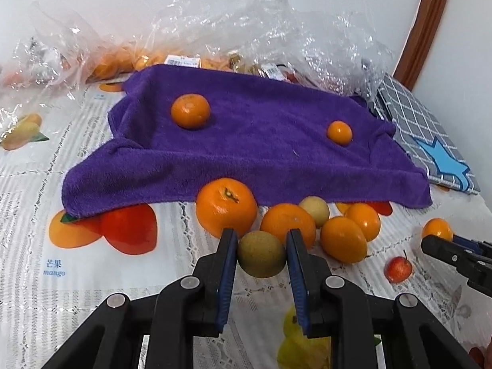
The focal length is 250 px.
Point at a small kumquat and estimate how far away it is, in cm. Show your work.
Location: (339, 132)
Opposite edges: (329, 125), (351, 141)
Apparent span = √((351 - 329)² + (141 - 125)²) = 27 px
Physical span ≈ 3.5 cm
Distance from the camera = focal length × physical span / apparent span = 250 × 3.5 / 27 = 32.4 cm
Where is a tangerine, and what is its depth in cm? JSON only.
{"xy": [190, 110], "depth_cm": 23.9}
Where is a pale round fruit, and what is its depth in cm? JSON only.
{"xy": [315, 210], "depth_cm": 18.8}
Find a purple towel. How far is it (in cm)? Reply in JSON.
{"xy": [265, 144], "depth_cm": 27.2}
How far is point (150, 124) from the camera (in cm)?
23.4
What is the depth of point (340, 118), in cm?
38.6
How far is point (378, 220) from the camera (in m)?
0.192
